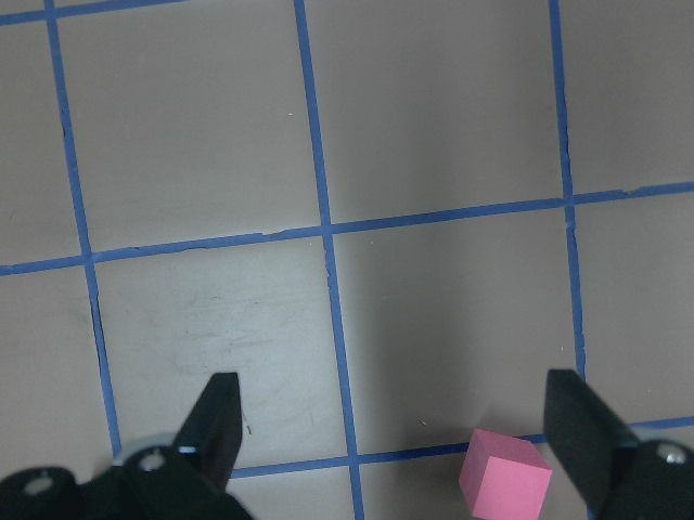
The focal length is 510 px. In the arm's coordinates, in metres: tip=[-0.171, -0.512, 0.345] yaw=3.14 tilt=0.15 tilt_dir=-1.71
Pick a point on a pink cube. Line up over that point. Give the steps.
Pink cube: pixel (504, 475)
Going straight down, the gripper lands at: (369, 276)
Gap right in the picture: about 0.118 m
Gap up in the picture: about -0.174 m
Picture right, in the arm's axes = (cos(yaw), sin(yaw)) = (cos(3.14), sin(3.14)) = (-1.000, 0.002)
Picture up, in the arm's axes = (-sin(yaw), cos(yaw)) = (-0.002, -1.000)
Move = gap right * picture right + gap up * picture up = 0.118 * (-1.000, 0.002) + (-0.174) * (-0.002, -1.000) = (-0.118, 0.174) m
Target = tip + move = (-0.171, -0.512) + (-0.118, 0.174) = (-0.289, -0.338) m
Length of the move = sqrt((-0.118)^2 + 0.174^2) = 0.210 m
Lined up before moving (within 0.02 m)? 0.210 >= 0.02, so no
